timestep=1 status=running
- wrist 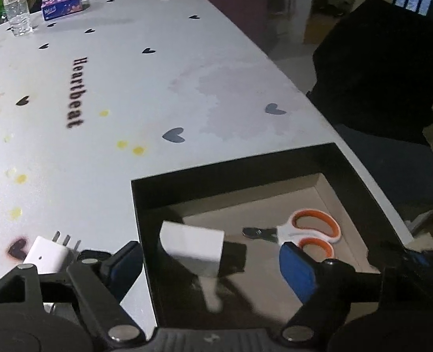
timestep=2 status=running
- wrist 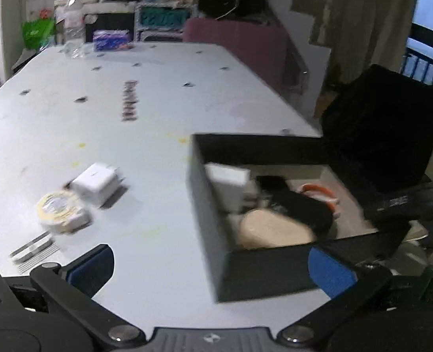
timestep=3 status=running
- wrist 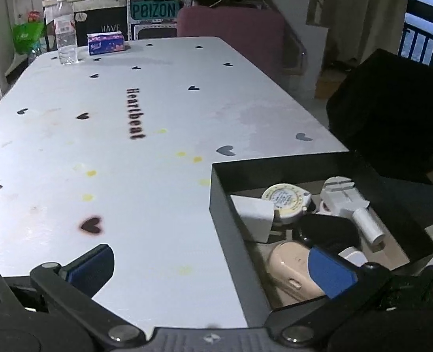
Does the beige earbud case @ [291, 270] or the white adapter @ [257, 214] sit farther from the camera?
the white adapter

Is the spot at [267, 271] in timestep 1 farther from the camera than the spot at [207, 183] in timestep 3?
no

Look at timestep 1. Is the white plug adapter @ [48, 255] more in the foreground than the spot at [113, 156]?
yes

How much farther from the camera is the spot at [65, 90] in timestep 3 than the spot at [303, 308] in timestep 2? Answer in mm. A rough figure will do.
381 mm

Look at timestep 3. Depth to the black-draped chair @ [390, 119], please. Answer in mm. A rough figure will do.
923 mm

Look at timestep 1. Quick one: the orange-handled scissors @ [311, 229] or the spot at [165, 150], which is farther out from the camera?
the spot at [165, 150]

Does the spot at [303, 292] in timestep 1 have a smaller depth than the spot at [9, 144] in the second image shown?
yes

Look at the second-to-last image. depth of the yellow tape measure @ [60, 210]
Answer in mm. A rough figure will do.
271 mm

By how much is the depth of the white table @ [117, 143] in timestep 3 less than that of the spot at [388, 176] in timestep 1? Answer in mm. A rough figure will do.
320 mm

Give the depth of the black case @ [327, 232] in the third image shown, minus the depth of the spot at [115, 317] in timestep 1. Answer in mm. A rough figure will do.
228 mm

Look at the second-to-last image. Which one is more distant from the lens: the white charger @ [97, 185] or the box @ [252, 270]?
the white charger

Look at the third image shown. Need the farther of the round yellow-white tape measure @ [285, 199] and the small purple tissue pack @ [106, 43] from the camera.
the small purple tissue pack

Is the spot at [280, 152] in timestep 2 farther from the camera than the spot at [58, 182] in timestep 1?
yes

